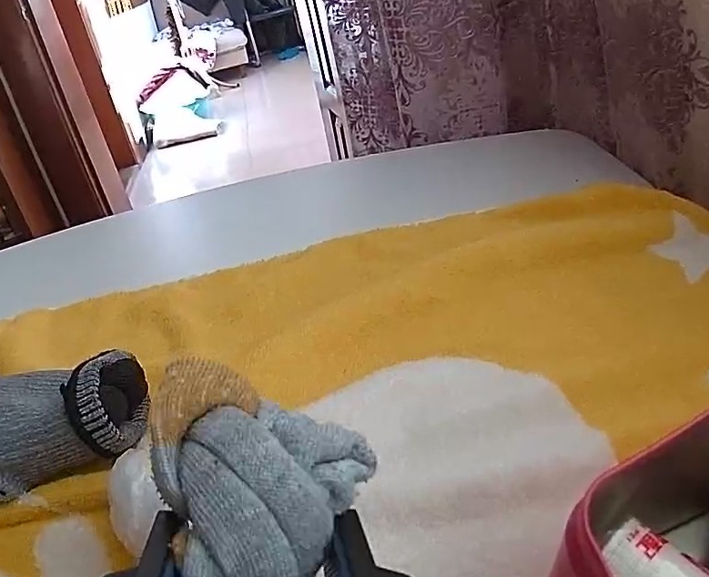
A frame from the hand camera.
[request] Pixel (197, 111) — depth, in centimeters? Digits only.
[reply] 304.8
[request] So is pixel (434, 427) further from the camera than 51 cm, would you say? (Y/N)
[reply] N.
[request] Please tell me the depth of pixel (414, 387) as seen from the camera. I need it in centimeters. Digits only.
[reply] 23.9
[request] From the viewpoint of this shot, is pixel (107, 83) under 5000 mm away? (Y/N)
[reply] Y.
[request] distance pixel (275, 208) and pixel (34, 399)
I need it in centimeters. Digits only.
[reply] 26.1
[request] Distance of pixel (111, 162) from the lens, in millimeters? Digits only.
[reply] 1741
